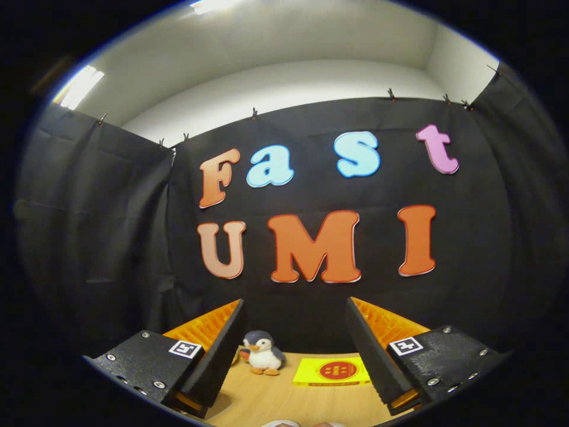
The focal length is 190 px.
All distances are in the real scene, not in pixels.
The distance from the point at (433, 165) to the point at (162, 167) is 158.9cm.
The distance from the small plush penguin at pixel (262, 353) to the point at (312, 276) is 39.0cm.
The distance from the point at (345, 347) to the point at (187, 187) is 128.7cm.
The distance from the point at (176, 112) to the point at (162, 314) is 225.5cm.
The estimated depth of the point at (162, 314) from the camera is 84.9cm.
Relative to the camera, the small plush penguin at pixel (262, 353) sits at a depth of 48.1cm.
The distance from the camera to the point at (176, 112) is 170.4cm.
